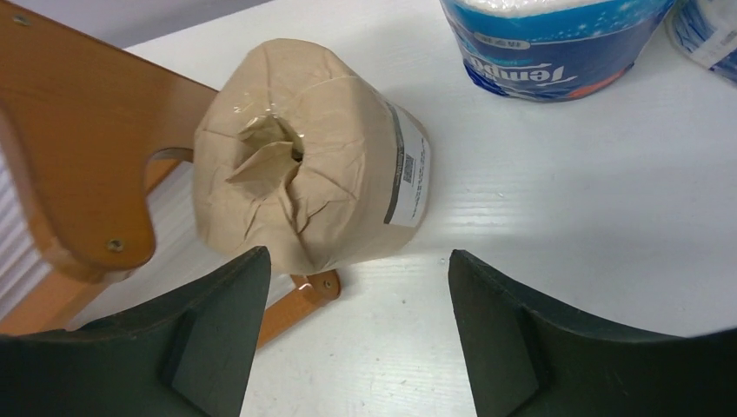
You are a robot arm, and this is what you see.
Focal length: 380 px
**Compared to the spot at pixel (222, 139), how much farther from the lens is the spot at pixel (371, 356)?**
8.3 cm

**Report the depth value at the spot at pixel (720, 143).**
19.6 cm

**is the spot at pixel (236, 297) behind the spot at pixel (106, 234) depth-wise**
No

